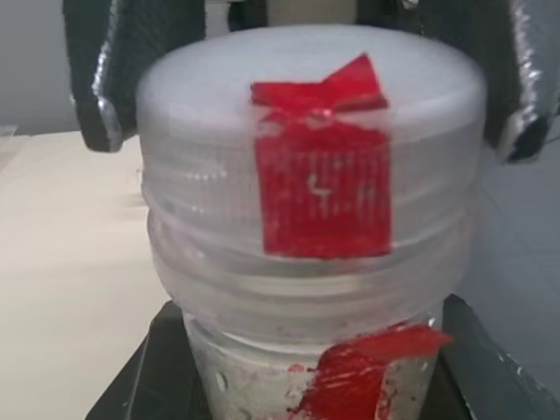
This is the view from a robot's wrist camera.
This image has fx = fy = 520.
Depth to pixel x=393, y=414, please. (Unit: cm) Number only.
6
how far away is pixel x=245, y=285 from the camera in this shot
(Unit: cm) Number only.
5
Work out how far pixel x=184, y=371 is from pixel x=266, y=288. (Unit: cm) Number only.
2
Tell me the distance from the viewpoint to pixel x=266, y=288. (Unit: cm) Number only.
5
